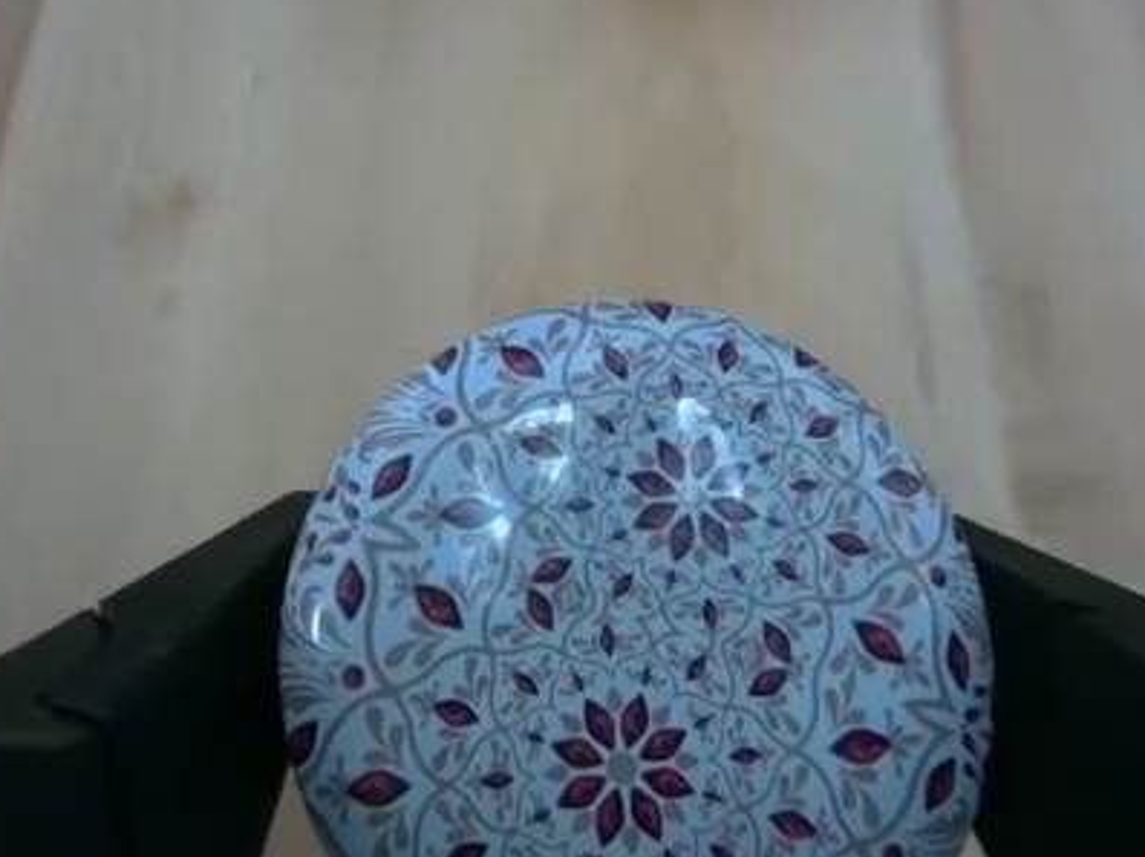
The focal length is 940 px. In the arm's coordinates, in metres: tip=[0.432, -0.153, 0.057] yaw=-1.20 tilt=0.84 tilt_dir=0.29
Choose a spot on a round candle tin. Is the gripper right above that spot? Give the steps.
Round candle tin: at (635, 601)
Spot straight below the gripper: (607, 536)
Offset right in the picture ≈ -0.002 m
Offset up in the picture ≈ -0.014 m
Picture right, in the arm's axes = (cos(yaw), sin(yaw)) = (cos(-1.20), sin(-1.20)) = (0.362, -0.932)
Picture up, in the arm's axes = (-sin(yaw), cos(yaw)) = (0.932, 0.362)
Move = offset right * picture right + offset up * picture up = -0.002 * (0.362, -0.932) + (-0.014) * (0.932, 0.362) = (-0.014, -0.003) m
Target = tip + move = (0.432, -0.153) + (-0.014, -0.003) = (0.418, -0.156) m
Distance to move = sqrt((-0.014)^2 + (-0.003)^2) = 0.014 m
Lined up (within 0.02 m)? 0.014 < 0.02, so yes
